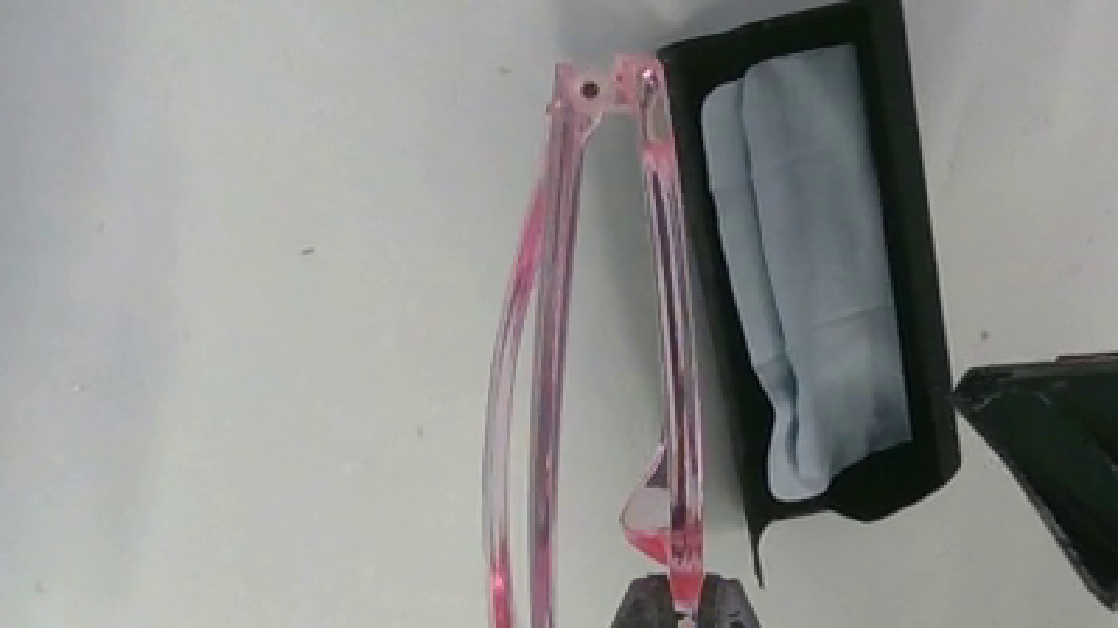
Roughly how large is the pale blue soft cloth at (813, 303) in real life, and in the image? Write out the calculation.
Actual span ≈ 13.3 cm
Endpoints: (772, 60), (842, 469)
Span in pixels = √((842 - 772)² + (469 - 60)²) = 415 px
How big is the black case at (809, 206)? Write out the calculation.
Actual span ≈ 16.1 cm
Endpoints: (779, 18), (859, 519)
Span in pixels = √((859 - 779)² + (519 - 18)²) = 507 px
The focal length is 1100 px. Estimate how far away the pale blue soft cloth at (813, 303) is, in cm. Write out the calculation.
Distance = focal length × actual span / span in pixels = 1100 × 13.3 / 415 = 35.3 cm
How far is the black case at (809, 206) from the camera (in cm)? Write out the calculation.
Distance = focal length × actual span / span in pixels = 1100 × 16.1 / 507 = 34.9 cm
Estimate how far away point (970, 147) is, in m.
0.393
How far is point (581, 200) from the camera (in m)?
0.306
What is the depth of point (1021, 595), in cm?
46.7
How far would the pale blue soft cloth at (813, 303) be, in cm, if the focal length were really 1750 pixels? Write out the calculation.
Distance = focal length × actual span / span in pixels = 1750 × 13.3 / 415 = 56.1 cm
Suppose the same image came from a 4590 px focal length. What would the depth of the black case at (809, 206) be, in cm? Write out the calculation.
Distance = focal length × actual span / span in pixels = 4590 × 16.1 / 507 = 145.8 cm
